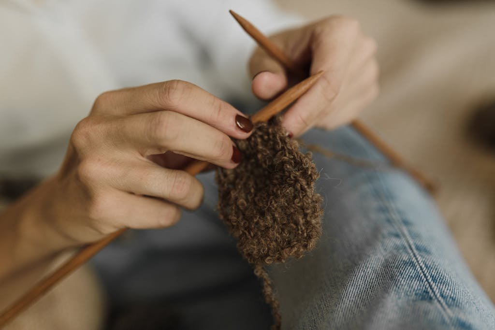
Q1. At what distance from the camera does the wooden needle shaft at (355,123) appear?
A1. 33.7cm, roughly.

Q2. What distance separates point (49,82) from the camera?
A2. It's roughly 36.6cm from the lens.

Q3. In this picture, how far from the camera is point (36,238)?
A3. I'd estimate 27.7cm.

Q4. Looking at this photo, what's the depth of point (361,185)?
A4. Estimated at 31.7cm.

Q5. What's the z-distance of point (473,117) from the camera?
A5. Close to 47.5cm.

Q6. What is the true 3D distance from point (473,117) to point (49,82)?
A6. Roughly 42.4cm.

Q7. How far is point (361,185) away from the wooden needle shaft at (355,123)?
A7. About 5.1cm, straight-line.

